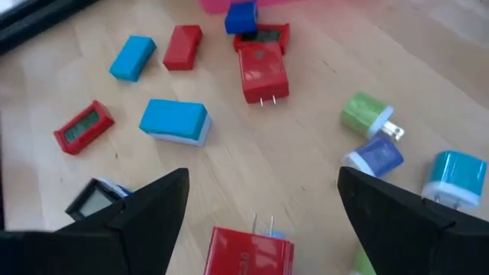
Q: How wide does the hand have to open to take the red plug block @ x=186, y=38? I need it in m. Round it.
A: 0.04 m
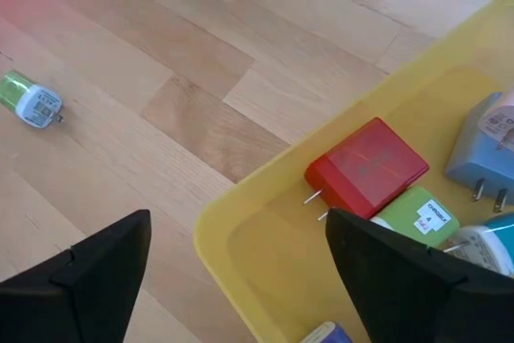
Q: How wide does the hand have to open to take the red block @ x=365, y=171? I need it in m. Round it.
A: 0.06 m
